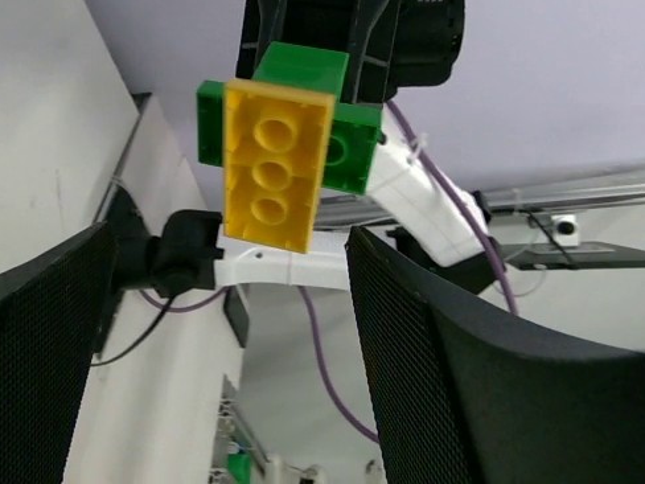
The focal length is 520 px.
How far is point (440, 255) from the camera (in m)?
0.50
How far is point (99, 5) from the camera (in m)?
0.69
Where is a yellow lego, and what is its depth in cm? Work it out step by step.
Location: (278, 126)
Edges: (224, 157), (323, 174)
Size in pixels = sqrt((323 - 224)**2 + (174 - 157)**2) = 100 px
Actual size ~ 3.2 cm
Depth = focal length * actual size / size in pixels = 520 * 3.2 / 100 = 16.6 cm
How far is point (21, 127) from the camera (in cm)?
51.2
